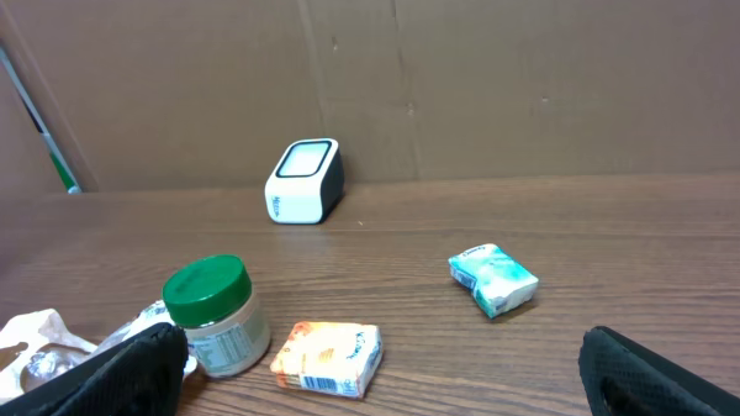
Does the end effector need a leftward or rightward shift to align with the packet at (500, 282)?
=> Right.
What's the forward offset of the green-lidded jar from the fingertips along the tool axis? Roughly is fine.
=> 0.17 m.
Align with the green-lidded jar: left or right?
=> Left.
How much approach distance remains between the fingertips and the packet at (500, 282)? Roughly is fine.
=> 0.21 m.
